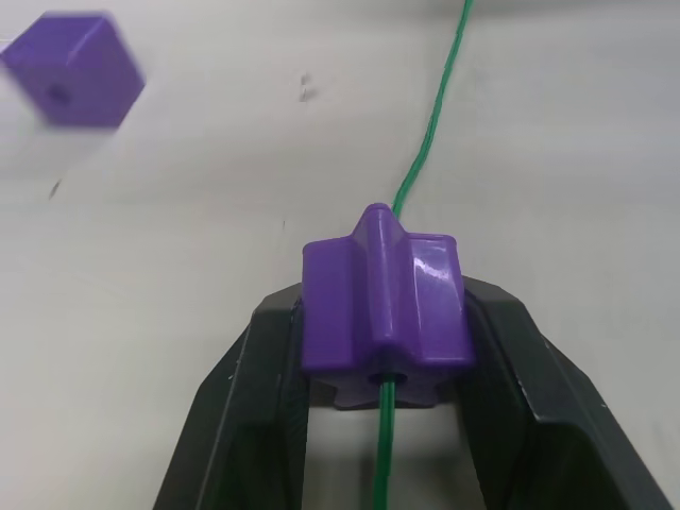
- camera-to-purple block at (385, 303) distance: 6.9 centimeters
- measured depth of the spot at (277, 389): 6.2 centimeters
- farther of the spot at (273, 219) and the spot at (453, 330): the spot at (273, 219)
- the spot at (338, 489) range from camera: 8.3 centimeters
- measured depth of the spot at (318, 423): 9.0 centimeters
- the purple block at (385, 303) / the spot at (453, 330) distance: 1.5 centimeters
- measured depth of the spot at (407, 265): 8.0 centimeters
